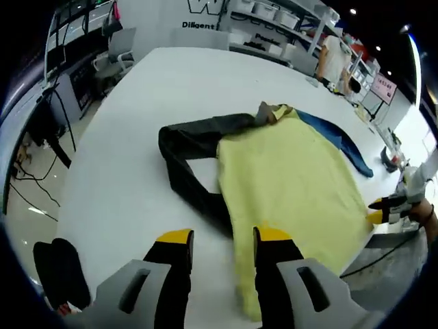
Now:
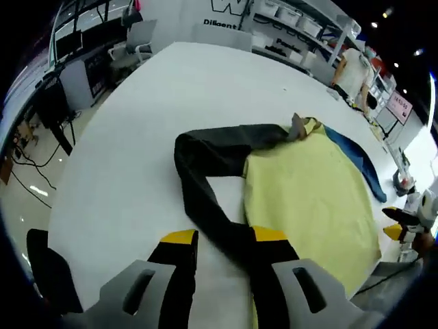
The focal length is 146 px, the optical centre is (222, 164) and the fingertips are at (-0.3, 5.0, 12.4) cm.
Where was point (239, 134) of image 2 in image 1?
[212, 124]
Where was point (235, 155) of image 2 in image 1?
[208, 140]
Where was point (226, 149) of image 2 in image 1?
[200, 136]
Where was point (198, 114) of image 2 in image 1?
[178, 112]
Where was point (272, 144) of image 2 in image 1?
[241, 130]
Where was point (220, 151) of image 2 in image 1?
[195, 138]
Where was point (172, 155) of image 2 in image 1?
[157, 144]
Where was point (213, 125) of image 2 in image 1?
[190, 120]
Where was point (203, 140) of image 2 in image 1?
[180, 130]
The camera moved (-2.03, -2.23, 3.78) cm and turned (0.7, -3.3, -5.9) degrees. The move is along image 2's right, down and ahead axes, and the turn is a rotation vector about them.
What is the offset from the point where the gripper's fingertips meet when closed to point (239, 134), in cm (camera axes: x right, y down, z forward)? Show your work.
In image 1: (212, 124)
Lens distortion: small
With the camera's turn undone = (212, 124) rotated by (-0.7, 3.3, 5.9) degrees = (224, 126)
Disparity in x = 224 - 239 = -15 px
Pixels from centre = 224 - 222 = 2 px
Depth = (focal length * move right - pixels from centre * move ahead) / disparity = (146 * (-2.03) - 2 * 3.78) / (-15) = (-296.38 - 7.56) / (-15) = -303.94 / (-15) = 20.3 cm
Right of the camera = (x - centre x) * depth / focal length = (239 - 222) * 20.3 / 146 = 2.4 cm
Down from the camera = (y - centre y) * depth / focal length = (134 - 164) * 20.3 / 146 = -4.2 cm
Offset = (right, down, depth) - fingertips = (2.4, -4.2, 20.3) - (-0.3, 5.0, 12.4) = (2.7, -9.2, 7.9) cm
Between the fingers? no
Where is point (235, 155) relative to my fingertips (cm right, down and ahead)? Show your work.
In image 1: (208, 140)
Lens distortion: small
With the camera's turn undone = (208, 140) rotated by (-0.7, 3.3, 5.9) degrees = (219, 141)
Disparity in x = 219 - 235 = -16 px
Pixels from centre = 219 - 222 = -3 px
Depth = (focal length * move right - pixels from centre * move ahead) / disparity = (146 * (-2.03) - (-3) * 3.78) / (-16) = (-296.38 - (-11.34)) / (-16) = -285.04 / (-16) = 17.8 cm
Right of the camera = (x - centre x) * depth / focal length = (235 - 222) * 17.8 / 146 = 1.6 cm
Down from the camera = (y - centre y) * depth / focal length = (155 - 164) * 17.8 / 146 = -1.1 cm
Offset = (right, down, depth) - fingertips = (1.6, -1.1, 17.8) - (-0.3, 5.0, 12.4) = (1.9, -6.1, 5.4) cm
Between the fingers? no
